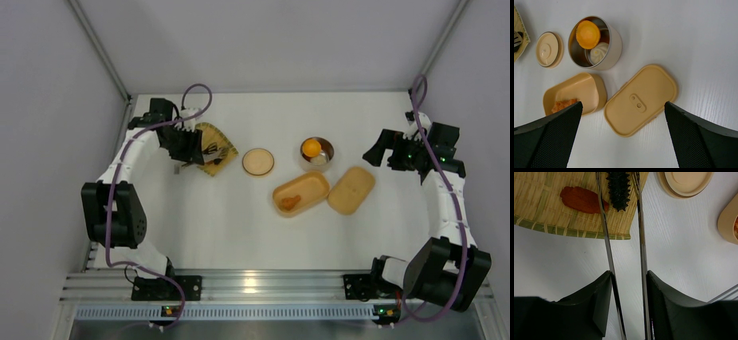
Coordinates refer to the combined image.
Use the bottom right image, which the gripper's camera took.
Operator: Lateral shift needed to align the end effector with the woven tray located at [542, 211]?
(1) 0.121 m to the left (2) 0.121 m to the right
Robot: (1) 0.121 m to the left
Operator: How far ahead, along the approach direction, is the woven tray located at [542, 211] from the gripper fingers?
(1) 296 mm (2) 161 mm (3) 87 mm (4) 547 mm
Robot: (3) 87 mm
